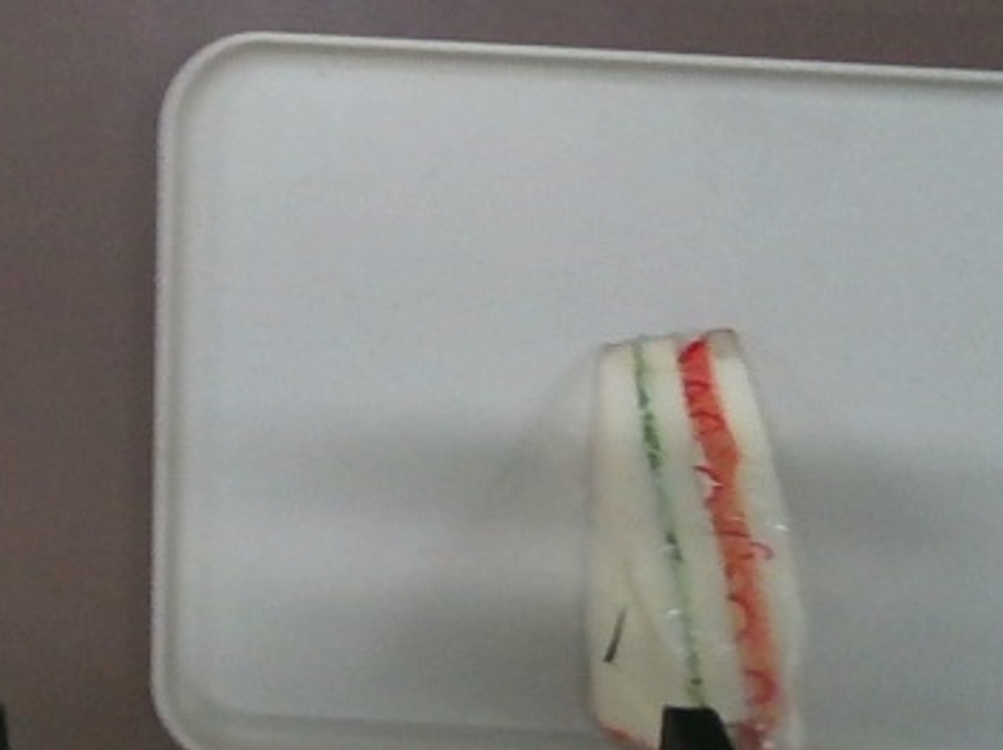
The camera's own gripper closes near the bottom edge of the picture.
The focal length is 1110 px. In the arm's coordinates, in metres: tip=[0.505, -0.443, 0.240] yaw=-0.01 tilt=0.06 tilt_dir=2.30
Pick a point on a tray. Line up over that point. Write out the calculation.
Tray: pixel (365, 382)
Going straight down, the gripper lands at: (413, 430)
Gap right in the picture: about -0.017 m
Gap up in the picture: about 0.018 m
Picture right, in the arm's axes = (cos(yaw), sin(yaw)) = (cos(-0.01), sin(-0.01)) = (1.000, -0.010)
Picture up, in the arm's axes = (-sin(yaw), cos(yaw)) = (0.010, 1.000)
Move = gap right * picture right + gap up * picture up = -0.017 * (1.000, -0.010) + 0.018 * (0.010, 1.000) = (-0.017, 0.018) m
New position = tip + move = (0.505, -0.443) + (-0.017, 0.018) = (0.488, -0.425) m
Length of the move = sqrt((-0.017)^2 + 0.018^2) = 0.025 m
Lined up before the move (within 0.02 m)? 0.025 >= 0.02, so no
